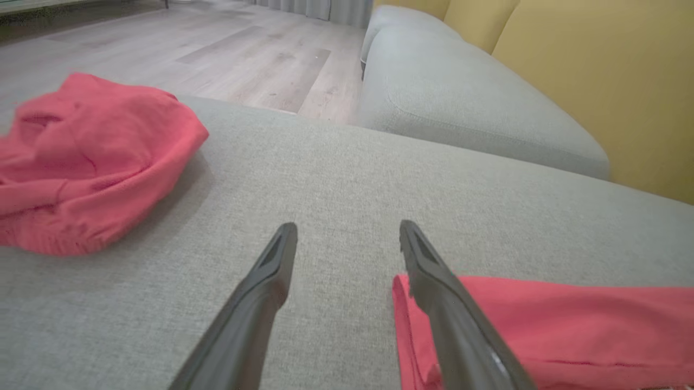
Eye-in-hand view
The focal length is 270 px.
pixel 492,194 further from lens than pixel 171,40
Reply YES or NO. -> NO
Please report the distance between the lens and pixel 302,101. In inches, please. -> 50.5
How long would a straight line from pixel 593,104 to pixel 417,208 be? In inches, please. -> 32.6
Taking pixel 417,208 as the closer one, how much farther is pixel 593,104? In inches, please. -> 18.4
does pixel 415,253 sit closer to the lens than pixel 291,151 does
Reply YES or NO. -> YES
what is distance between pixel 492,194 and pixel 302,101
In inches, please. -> 46.7
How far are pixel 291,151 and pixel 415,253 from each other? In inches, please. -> 8.4
